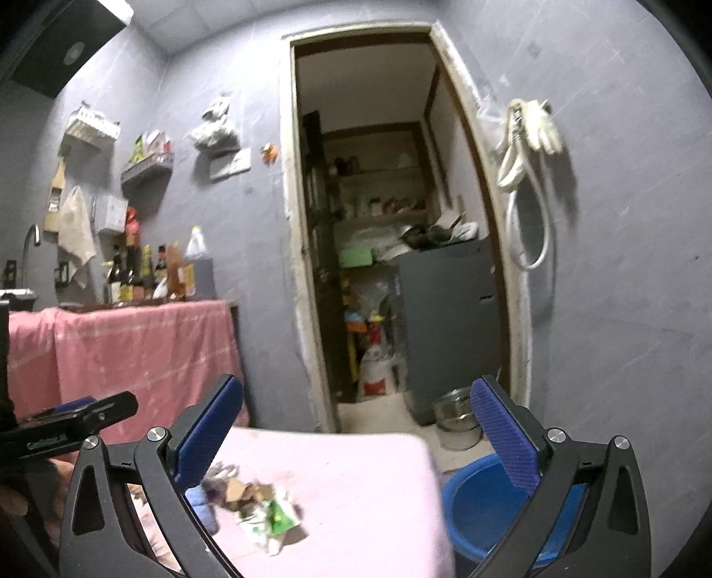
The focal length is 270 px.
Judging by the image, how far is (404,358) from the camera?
4.351 ft

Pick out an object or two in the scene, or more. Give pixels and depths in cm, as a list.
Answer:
- blue basin (485, 507): 33.4 cm

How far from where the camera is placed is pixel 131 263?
68.4 cm

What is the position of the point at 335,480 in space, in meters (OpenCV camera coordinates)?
(-0.022, 0.235, 0.292)

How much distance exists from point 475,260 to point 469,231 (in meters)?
0.287

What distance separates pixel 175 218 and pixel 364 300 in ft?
4.719

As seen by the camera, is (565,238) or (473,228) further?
(473,228)

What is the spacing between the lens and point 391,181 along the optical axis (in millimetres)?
2069

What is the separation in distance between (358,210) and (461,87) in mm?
1358

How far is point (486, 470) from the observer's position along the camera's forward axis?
1.129ft

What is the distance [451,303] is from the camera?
45.89 inches

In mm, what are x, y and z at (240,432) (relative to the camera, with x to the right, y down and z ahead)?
(-210, 254, 435)

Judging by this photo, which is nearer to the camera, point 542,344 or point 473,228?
point 542,344

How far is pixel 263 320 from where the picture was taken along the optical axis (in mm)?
847

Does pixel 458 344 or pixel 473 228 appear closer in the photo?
pixel 458 344

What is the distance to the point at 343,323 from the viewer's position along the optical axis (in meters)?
1.658

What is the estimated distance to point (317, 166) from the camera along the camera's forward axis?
164.9 cm

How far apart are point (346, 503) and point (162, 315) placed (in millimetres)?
502
